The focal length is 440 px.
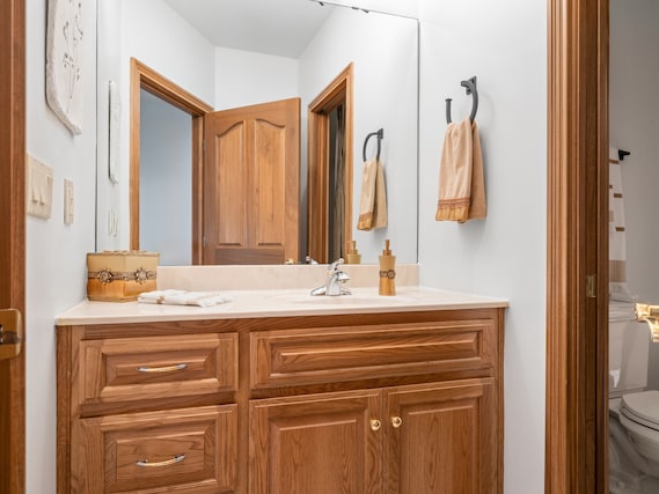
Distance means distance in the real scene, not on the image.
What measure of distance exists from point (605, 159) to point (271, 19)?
4.54ft

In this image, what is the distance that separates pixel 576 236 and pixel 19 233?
4.32ft

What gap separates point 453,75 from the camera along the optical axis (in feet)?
5.83

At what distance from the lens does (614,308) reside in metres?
1.75

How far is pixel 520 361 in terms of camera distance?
143 cm

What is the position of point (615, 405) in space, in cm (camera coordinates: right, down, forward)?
(111, 62, 174)

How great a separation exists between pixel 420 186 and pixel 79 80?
4.61ft

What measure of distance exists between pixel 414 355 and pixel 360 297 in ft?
1.15

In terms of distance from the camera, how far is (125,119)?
164cm

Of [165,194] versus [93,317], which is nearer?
[93,317]

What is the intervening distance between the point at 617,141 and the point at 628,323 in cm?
72

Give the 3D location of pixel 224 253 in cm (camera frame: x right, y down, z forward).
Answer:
(-43, 3, 176)

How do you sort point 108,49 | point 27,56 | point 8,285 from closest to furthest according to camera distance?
point 8,285 → point 27,56 → point 108,49

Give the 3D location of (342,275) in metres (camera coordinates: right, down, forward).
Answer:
(0.05, 0.11, 1.70)

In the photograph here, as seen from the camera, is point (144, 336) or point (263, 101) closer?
point (144, 336)

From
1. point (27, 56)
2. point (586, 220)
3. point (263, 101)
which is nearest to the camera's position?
point (27, 56)

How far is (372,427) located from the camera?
133 cm

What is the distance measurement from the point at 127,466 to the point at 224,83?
142cm

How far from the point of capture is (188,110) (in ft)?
5.73

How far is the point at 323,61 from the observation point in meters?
1.94

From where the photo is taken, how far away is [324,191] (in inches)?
76.9

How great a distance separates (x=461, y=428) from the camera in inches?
56.7

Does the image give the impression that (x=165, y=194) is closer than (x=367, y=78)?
Yes
